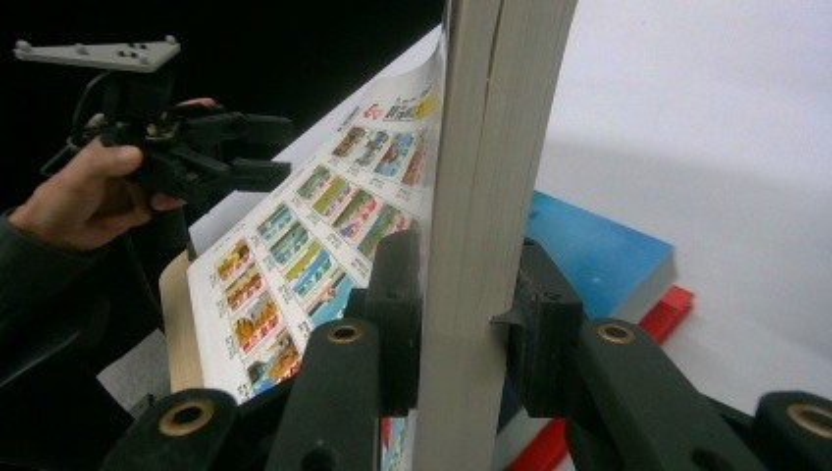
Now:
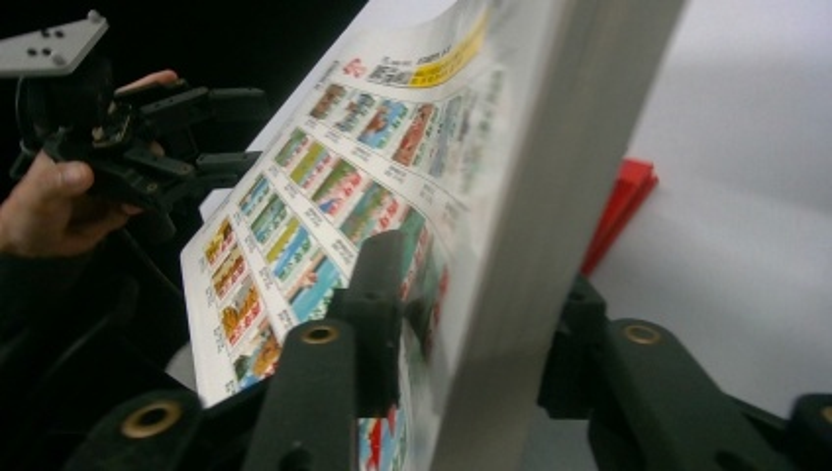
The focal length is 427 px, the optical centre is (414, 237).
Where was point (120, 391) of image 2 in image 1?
[66, 416]
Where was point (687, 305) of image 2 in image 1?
hidden
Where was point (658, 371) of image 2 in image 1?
on the gripper
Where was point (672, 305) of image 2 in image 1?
hidden
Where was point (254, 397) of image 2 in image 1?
on the gripper
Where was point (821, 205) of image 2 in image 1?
out of view
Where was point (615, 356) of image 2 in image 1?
on the gripper
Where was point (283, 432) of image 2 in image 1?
on the gripper
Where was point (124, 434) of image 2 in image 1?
on the gripper
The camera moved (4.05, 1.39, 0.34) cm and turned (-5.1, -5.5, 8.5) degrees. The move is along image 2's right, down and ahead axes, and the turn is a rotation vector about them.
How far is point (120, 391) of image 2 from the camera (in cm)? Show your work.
In image 1: (66, 416)
Lens distortion: small
Without the rotation = (66, 416) rotated by (5.1, 5.5, -8.5) degrees = (164, 404)
Shift in x = 164 - 120 = 44 px
Pixels from centre = 164 - 414 = -250 px
Depth = (focal length × move right - pixels from centre × move ahead) / shift = (427 × 4.05 - (-250) × 0.34) / 44 = (1729.35 - (-85)) / 44 = 1814.35 / 44 = 41.2 cm
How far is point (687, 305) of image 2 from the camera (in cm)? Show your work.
In image 1: hidden, so can't triangulate
Depth by eye ≈ 13.7 cm
